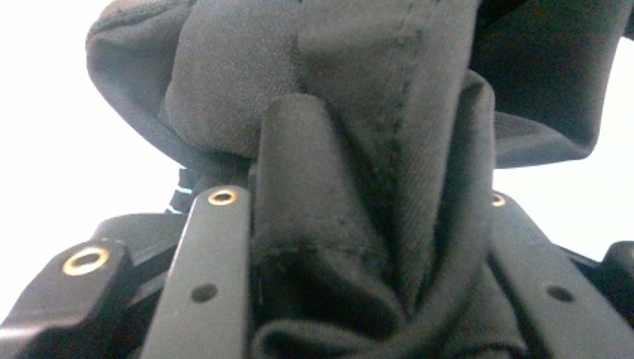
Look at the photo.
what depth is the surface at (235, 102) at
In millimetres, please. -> approximately 102mm
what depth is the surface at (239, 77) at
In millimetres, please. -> approximately 100mm
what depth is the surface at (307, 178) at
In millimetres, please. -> approximately 69mm
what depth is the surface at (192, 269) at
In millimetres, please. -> approximately 62mm
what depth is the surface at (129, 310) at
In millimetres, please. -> approximately 63mm
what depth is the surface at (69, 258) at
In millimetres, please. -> approximately 65mm
